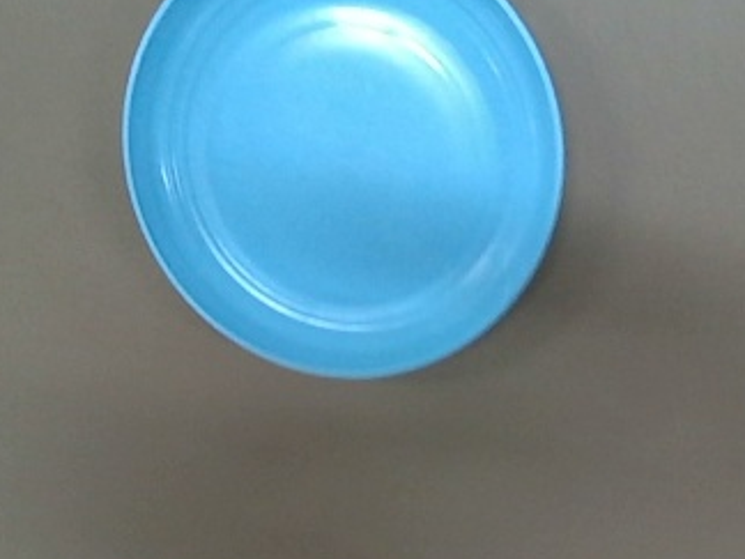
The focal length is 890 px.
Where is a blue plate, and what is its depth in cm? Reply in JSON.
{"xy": [346, 129], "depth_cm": 40.7}
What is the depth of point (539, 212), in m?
0.399
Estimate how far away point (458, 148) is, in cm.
40.4
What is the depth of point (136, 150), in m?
0.401
